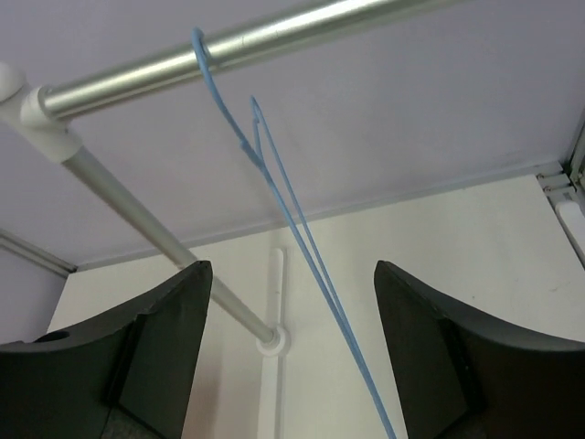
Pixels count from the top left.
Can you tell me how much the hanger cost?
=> No, a photo can't show that.
Compute the depth of the spot at x=20, y=299 in camera coordinates. Use centimeters. Digits only.
=> 85.2
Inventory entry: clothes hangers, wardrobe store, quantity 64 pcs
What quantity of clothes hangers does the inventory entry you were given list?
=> 64 pcs
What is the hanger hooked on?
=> The upper metal rail.
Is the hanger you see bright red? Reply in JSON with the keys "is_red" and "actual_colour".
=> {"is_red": false, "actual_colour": "light blue"}
How far off is the spot at x=44, y=55 from whoever took this picture? Use centimeters. Digits only.
=> 47.8
Work out how far the rail near x=228, y=50 is from the camera's viewpoint. Use centimeters. Digits only.
=> 18.3
